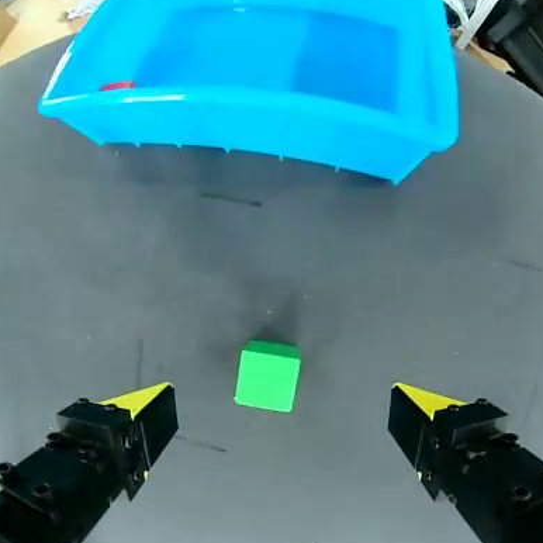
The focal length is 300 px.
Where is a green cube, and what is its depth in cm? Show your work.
Position in the image: (267, 376)
Edge pixels: (238, 370), (298, 380)
Size in the image = sqrt((298 - 238)^2 + (380 - 370)^2) = 61 px
True size: about 2.9 cm
Distance from the camera = focal length * true size / size in the image = 300 * 2.9 / 61 = 14.3 cm
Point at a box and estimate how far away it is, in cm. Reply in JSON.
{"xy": [258, 97], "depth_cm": 10.0}
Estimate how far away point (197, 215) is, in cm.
16.7
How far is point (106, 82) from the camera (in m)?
0.15
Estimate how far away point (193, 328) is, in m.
0.17
